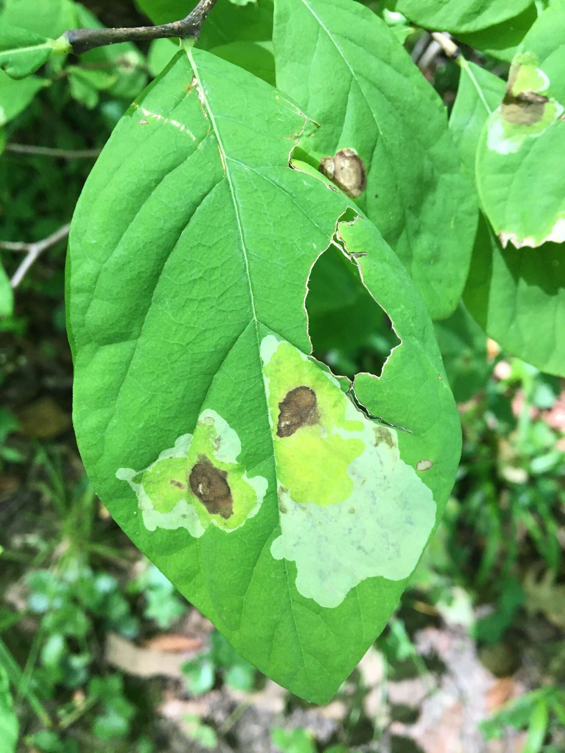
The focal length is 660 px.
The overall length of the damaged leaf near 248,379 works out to 9.5cm.
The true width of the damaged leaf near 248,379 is 5.4cm.
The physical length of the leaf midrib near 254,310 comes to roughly 9.5cm.
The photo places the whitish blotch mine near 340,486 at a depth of 9.6cm.
